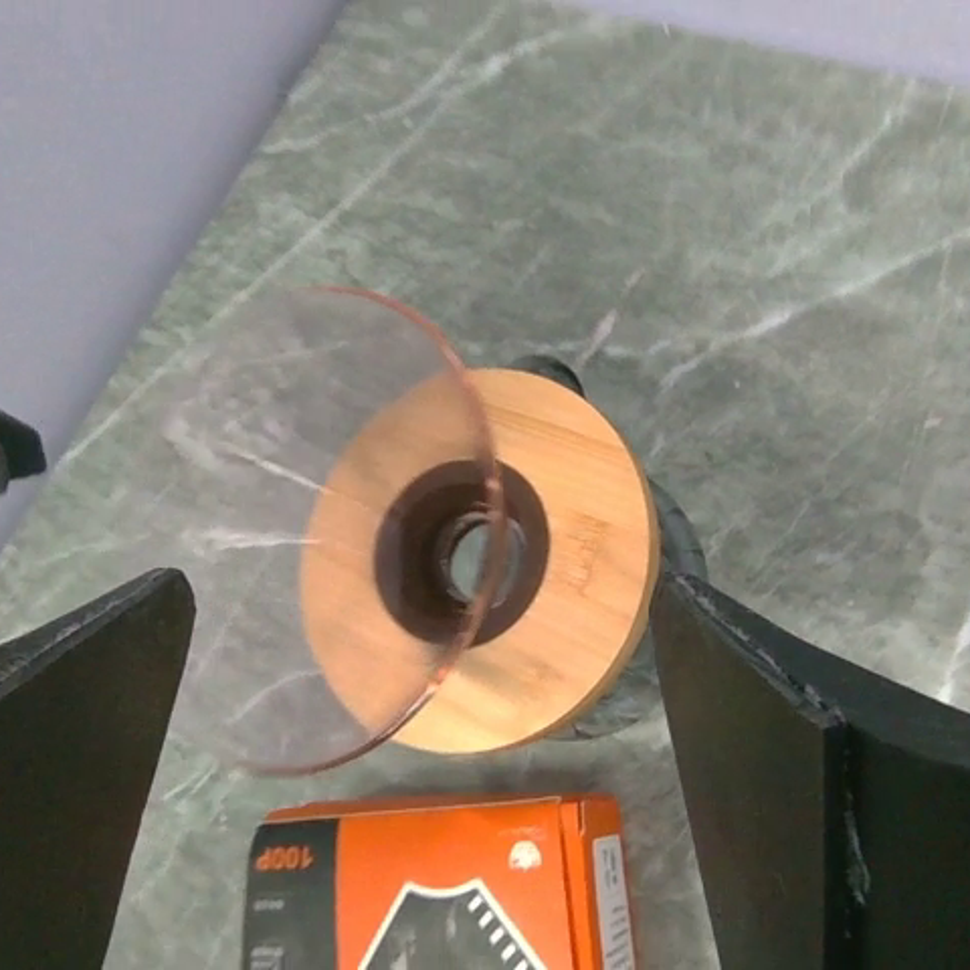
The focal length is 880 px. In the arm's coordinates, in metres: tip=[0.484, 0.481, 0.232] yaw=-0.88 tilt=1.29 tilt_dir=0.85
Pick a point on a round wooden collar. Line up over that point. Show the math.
Round wooden collar: at (542, 661)
Spot straight below the gripper: (721, 717)
Offset right in the picture ≈ -0.023 m
Offset up in the picture ≈ 0.006 m
Picture right, in the arm's axes = (cos(yaw), sin(yaw)) = (cos(-0.88), sin(-0.88)) = (0.637, -0.771)
Picture up, in the arm's axes = (-sin(yaw), cos(yaw)) = (0.771, 0.637)
Move = offset right · picture right + offset up · picture up = -0.023 · (0.637, -0.771) + 0.006 · (0.771, 0.637) = (-0.010, 0.022) m
Goal = tip + move = (0.484, 0.481) + (-0.010, 0.022) = (0.474, 0.503) m
Distance to move = √((-0.010)² + 0.022²) = 0.024 m
Lined up before the move (within 0.02 m)? 0.024 ≥ 0.02, so no
